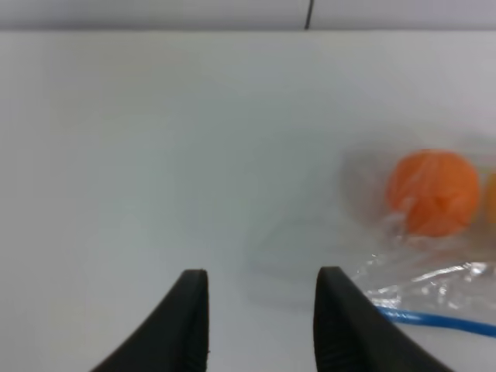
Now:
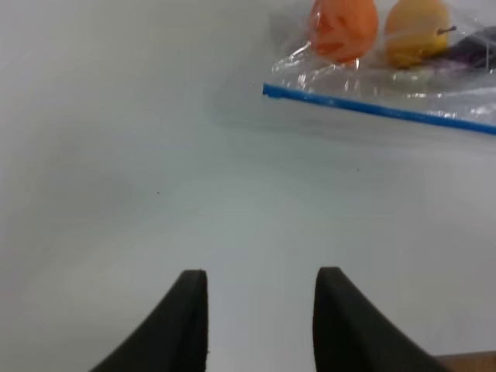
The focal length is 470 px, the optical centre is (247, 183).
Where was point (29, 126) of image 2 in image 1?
out of view
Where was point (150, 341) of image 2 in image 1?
on the gripper
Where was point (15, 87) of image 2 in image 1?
[27, 361]
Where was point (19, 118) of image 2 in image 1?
out of view
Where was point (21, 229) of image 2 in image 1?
out of view
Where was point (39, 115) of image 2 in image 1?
out of view
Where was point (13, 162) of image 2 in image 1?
out of view
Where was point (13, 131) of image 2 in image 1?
out of view
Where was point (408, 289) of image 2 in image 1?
out of view
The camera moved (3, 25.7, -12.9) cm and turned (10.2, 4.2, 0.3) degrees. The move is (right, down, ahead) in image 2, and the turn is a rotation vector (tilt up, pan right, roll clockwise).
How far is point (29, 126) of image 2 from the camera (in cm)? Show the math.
In image 1: out of view, so can't triangulate
Estimated depth ≈ 39.8 cm
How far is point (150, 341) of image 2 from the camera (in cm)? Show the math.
In image 1: it moves with the camera, so can't triangulate
Estimated depth ≈ 7.8 cm
